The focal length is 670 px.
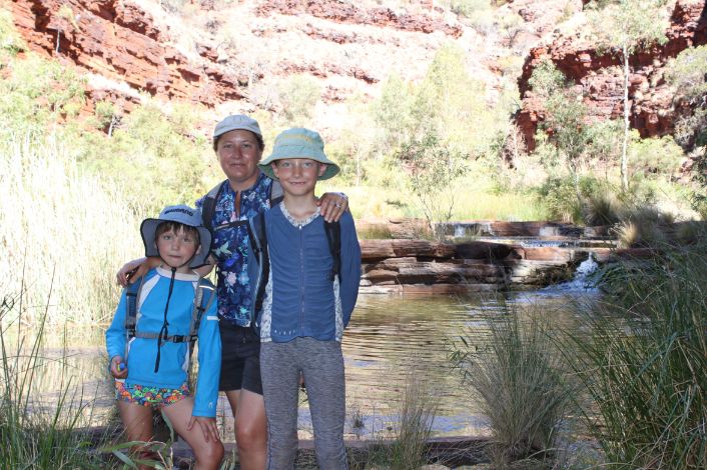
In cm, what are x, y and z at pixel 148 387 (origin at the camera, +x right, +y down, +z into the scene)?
(-75, 56, 245)

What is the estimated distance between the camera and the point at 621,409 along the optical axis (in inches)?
88.7

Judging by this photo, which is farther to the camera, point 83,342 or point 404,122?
point 404,122

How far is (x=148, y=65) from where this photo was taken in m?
39.7

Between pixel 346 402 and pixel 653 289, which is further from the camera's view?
pixel 346 402

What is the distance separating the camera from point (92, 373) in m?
4.41

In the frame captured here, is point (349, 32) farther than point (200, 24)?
Yes

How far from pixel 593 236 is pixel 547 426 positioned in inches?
563

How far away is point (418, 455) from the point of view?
2.71 m

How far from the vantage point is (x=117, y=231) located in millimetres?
6598

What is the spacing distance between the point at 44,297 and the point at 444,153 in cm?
2169

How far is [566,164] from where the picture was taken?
87.6 feet

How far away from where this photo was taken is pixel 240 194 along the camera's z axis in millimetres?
2857

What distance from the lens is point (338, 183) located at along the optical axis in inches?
1348

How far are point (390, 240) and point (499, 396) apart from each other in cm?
986

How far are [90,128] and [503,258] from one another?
2302cm

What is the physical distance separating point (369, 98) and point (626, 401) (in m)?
65.8

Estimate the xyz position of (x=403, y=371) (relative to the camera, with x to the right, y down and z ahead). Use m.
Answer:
(0.38, 1.05, 5.11)

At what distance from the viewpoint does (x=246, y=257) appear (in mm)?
2760

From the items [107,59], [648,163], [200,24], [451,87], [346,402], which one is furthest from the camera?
[200,24]

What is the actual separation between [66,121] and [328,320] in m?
22.4

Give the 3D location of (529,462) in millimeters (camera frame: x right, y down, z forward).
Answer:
(734, 952, 2779)

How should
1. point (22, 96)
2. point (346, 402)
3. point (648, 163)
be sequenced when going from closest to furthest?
point (346, 402) → point (22, 96) → point (648, 163)
